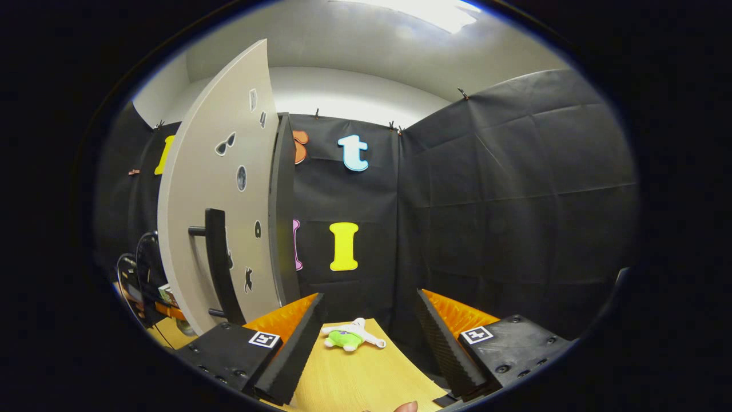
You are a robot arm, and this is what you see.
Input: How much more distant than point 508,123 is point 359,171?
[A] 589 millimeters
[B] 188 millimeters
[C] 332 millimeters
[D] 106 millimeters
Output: A
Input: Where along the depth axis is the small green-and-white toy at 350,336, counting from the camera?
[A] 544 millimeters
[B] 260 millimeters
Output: A
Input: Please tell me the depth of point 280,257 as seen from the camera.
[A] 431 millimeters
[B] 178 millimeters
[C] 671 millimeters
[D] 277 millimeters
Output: A
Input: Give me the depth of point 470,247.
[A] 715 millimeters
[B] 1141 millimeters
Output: A
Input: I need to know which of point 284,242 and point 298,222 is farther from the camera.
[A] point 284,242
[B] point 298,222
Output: B
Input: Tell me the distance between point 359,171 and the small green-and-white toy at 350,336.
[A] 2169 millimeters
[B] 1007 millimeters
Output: B
